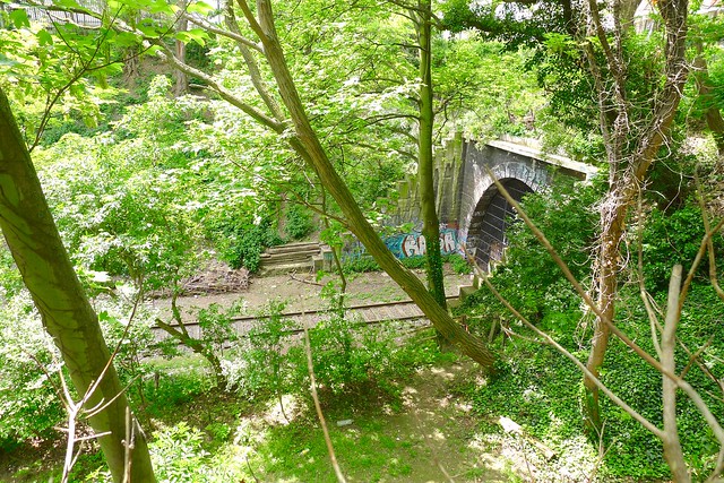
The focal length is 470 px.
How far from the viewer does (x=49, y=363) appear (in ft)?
19.5

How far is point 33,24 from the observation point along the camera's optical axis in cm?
377

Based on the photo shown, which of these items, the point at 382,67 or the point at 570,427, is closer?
the point at 570,427

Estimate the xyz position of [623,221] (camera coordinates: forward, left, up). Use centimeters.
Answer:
(443, -248, 19)

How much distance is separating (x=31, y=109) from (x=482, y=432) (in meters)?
7.97

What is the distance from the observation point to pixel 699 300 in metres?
6.64

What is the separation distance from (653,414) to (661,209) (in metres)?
4.03

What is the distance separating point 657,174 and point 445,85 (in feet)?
13.5

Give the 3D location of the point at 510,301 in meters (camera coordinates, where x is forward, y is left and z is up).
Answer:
(8.42, -2.68, -1.08)

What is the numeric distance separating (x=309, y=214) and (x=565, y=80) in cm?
968

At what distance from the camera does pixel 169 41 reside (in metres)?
23.9

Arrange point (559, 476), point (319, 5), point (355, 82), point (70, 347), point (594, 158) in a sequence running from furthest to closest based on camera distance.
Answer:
point (594, 158) → point (319, 5) → point (355, 82) → point (559, 476) → point (70, 347)

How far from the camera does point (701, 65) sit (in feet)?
22.1

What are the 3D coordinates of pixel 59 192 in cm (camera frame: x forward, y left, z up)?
(661, 427, 69)

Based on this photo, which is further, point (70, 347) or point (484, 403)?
point (484, 403)

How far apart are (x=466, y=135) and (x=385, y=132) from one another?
264 inches

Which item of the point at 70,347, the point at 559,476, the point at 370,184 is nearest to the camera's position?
the point at 70,347

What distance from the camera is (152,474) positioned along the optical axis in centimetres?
207

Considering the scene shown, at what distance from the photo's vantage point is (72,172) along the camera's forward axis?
6750 millimetres

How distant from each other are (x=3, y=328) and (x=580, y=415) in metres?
7.38

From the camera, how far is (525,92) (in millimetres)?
10219

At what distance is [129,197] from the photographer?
22.2ft

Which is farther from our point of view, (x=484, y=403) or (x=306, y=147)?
(x=484, y=403)
